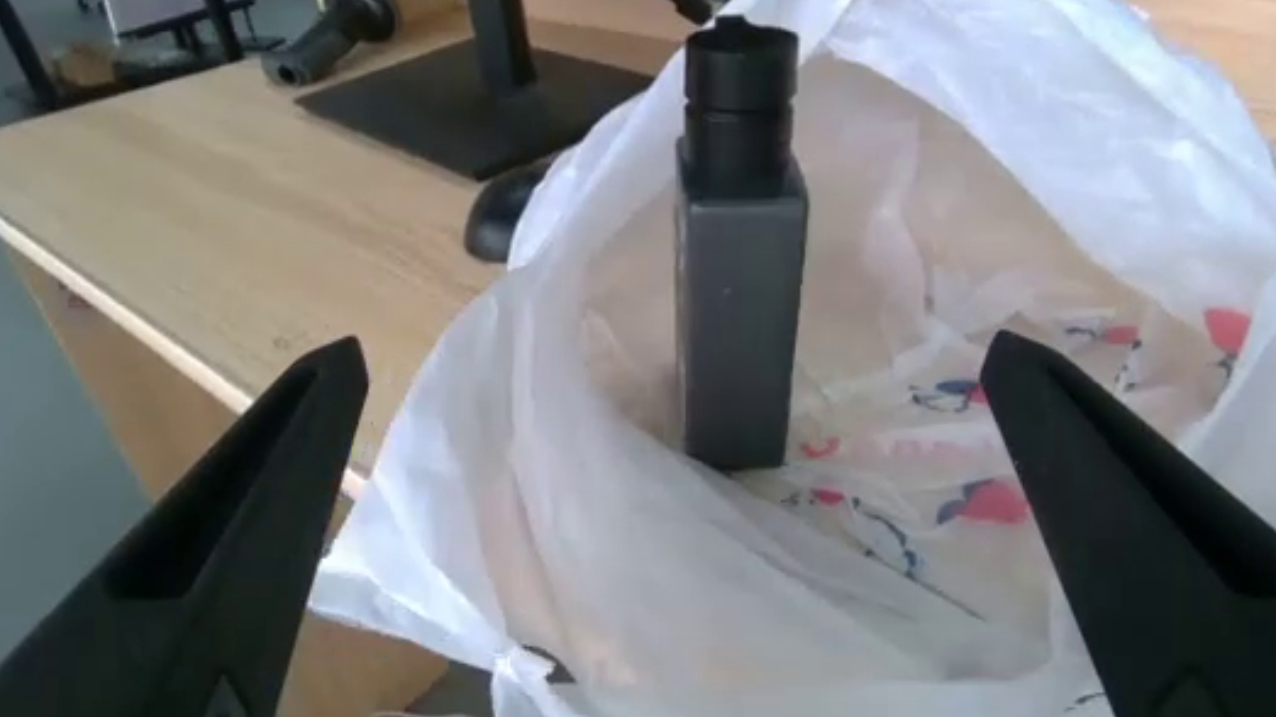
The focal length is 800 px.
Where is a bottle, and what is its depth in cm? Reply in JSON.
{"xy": [740, 271], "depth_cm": 23.0}
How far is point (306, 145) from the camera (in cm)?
56.1
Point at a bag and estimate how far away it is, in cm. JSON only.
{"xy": [577, 467], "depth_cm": 22.6}
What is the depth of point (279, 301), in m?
0.39
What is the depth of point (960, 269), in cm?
35.9
